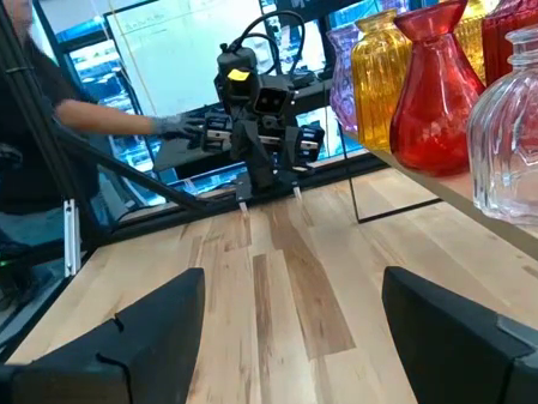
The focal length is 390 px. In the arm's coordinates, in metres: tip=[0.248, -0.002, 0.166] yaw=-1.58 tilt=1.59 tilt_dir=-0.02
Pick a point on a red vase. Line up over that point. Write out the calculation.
Red vase: at (442, 89)
Spot straight below the gripper: below the picture
Gap right in the picture ≈ 0.112 m
Gap up in the picture ≈ 0.158 m
Picture right, in the arm's axes = (cos(yaw), sin(yaw)) = (cos(-1.58), sin(-1.58)) = (-0.009, -1.000)
Picture up, in the arm's axes = (-sin(yaw), cos(yaw)) = (1.000, -0.009)
Move = gap right × picture right + gap up × picture up = 0.112 × (-0.009, -1.000) + 0.158 × (1.000, -0.009) = (0.157, -0.113) m
Target = tip + move = (0.248, -0.002) + (0.157, -0.113) = (0.405, -0.115) m
Length of the move = √(0.157² + (-0.113)²) = 0.193 m
Lined up to begin with (within 0.02 m)? 0.193 ≥ 0.02, so no
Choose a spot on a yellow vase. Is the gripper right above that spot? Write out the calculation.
Yellow vase: at (385, 47)
Spot straight below the gripper: below the picture
Gap right in the picture ≈ 0.107 m
Gap up in the picture ≈ 0.244 m
Picture right, in the arm's axes = (cos(yaw), sin(yaw)) = (cos(-1.58), sin(-1.58)) = (-0.009, -1.000)
Picture up, in the arm's axes = (-sin(yaw), cos(yaw)) = (1.000, -0.009)
Move = gap right × picture right + gap up × picture up = 0.107 × (-0.009, -1.000) + 0.244 × (1.000, -0.009) = (0.243, -0.109) m
Target = tip + move = (0.248, -0.002) + (0.243, -0.109) = (0.491, -0.111) m
Length of the move = √(0.243² + (-0.109)²) = 0.266 m
Lined up (within 0.02 m)? 0.266 ≥ 0.02, so no
